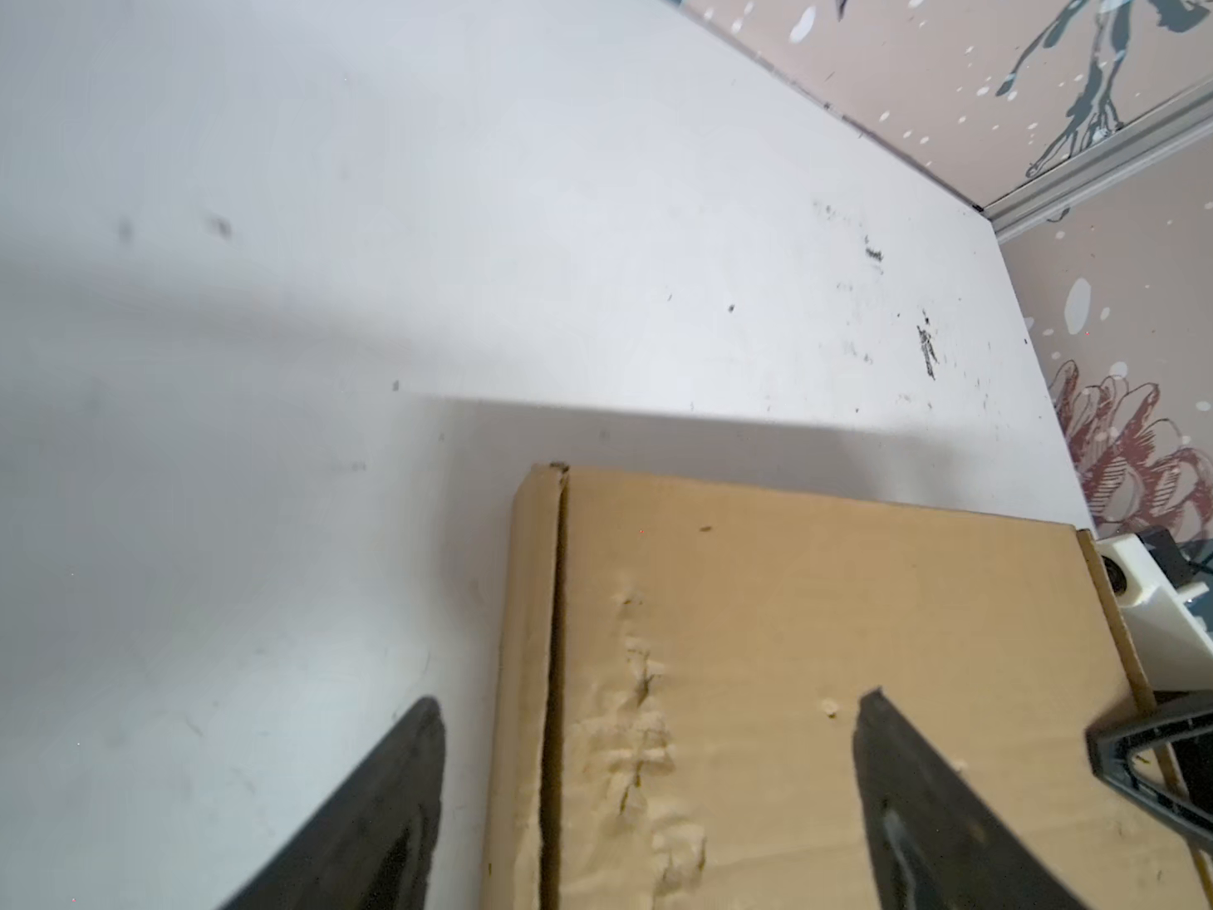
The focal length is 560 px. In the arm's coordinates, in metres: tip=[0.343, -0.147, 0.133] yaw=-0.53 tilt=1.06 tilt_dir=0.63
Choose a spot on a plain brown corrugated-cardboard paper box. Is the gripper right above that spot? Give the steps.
Plain brown corrugated-cardboard paper box: pixel (714, 610)
Where the gripper would land: (423, 714)
Gap right in the picture: about 0.071 m
Gap up in the picture: about 0.028 m
Picture right, in the arm's axes = (cos(yaw), sin(yaw)) = (cos(-0.53), sin(-0.53)) = (0.863, -0.506)
Picture up, in the arm's axes = (-sin(yaw), cos(yaw)) = (0.506, 0.863)
Move = gap right * picture right + gap up * picture up = 0.071 * (0.863, -0.506) + 0.028 * (0.506, 0.863) = (0.075, -0.012) m
New position = tip + move = (0.343, -0.147) + (0.075, -0.012) = (0.418, -0.159) m
Distance to move = sqrt(0.075^2 + (-0.012)^2) = 0.076 m
Lined up (within 0.02 m)? 0.076 >= 0.02, so no
